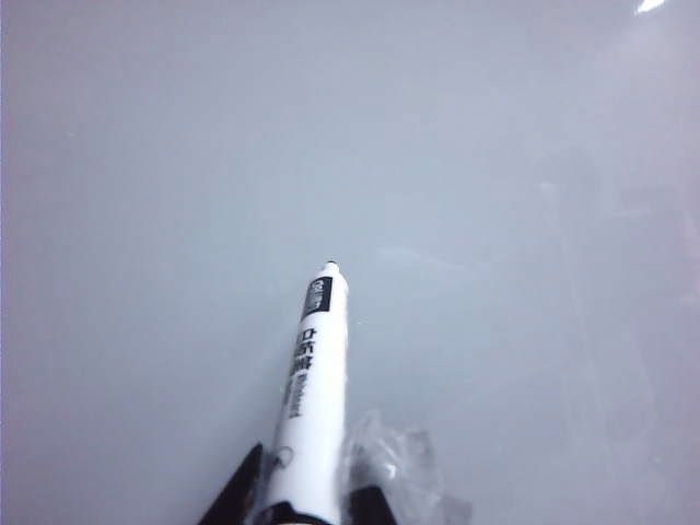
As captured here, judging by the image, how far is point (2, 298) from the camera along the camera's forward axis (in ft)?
0.812

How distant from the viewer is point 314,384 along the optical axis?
0.376 feet

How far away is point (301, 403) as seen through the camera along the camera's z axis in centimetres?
10.8

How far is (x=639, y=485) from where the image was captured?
0.204 metres

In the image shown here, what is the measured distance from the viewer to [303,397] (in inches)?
4.32

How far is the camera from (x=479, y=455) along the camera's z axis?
0.212 metres

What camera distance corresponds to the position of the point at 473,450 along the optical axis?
212 mm
